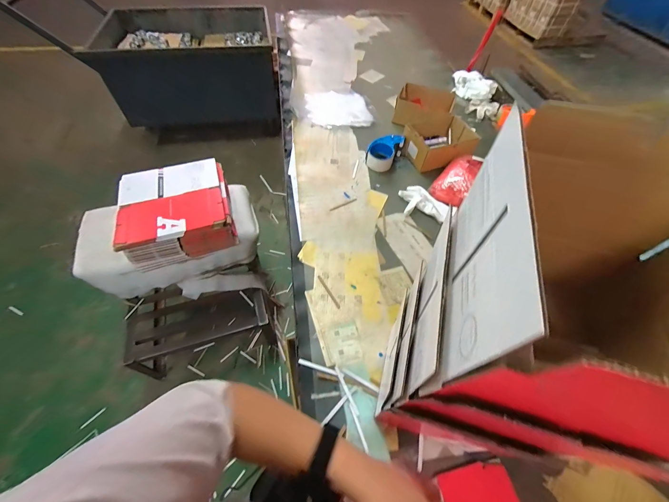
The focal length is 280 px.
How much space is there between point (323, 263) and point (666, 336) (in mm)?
576

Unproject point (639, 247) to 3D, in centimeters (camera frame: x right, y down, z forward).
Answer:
(29.0, -0.3, 27.0)

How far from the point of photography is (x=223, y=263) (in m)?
1.123

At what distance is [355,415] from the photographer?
531 mm

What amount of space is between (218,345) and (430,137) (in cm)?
129.5

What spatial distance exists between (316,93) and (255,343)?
3.757 ft

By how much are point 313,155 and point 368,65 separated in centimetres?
69.5

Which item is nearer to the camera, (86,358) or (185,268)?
(185,268)

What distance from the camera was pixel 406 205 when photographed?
832 millimetres

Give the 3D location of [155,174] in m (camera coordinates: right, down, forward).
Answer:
(-0.685, -0.294, 1.085)

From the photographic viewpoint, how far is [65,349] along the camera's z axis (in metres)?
1.320

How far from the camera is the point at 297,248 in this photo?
0.743 meters

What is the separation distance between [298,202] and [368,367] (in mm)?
490

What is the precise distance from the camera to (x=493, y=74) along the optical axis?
1326 mm

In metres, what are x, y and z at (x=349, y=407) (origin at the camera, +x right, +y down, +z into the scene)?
(0.028, 0.297, 0.538)

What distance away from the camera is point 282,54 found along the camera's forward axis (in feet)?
4.415

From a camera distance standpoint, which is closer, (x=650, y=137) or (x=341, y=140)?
(x=650, y=137)

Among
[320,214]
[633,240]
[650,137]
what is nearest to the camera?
[650,137]

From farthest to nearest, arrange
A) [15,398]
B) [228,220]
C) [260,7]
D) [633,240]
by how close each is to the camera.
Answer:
[260,7] > [15,398] > [228,220] > [633,240]

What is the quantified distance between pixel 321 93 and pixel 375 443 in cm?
116.7

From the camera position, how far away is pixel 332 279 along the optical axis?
698 mm

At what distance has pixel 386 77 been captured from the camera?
52.29 inches
